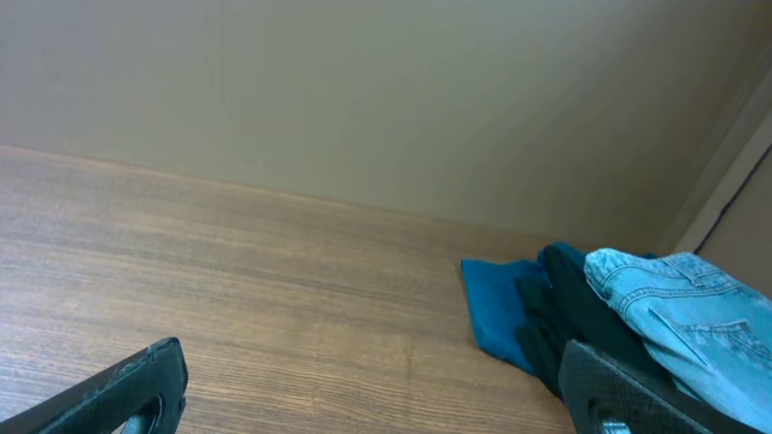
Q: Which half of the photo should I crop off to keep the part of the black garment near <583, 320>, right or left?
A: left
Q: After giving the photo a quarter turn to the right, is the gripper above or below the denim near <697, 315>?
A: above
Q: From the camera's view, is it false that the denim near <697, 315> is to the left of the gripper?
A: yes
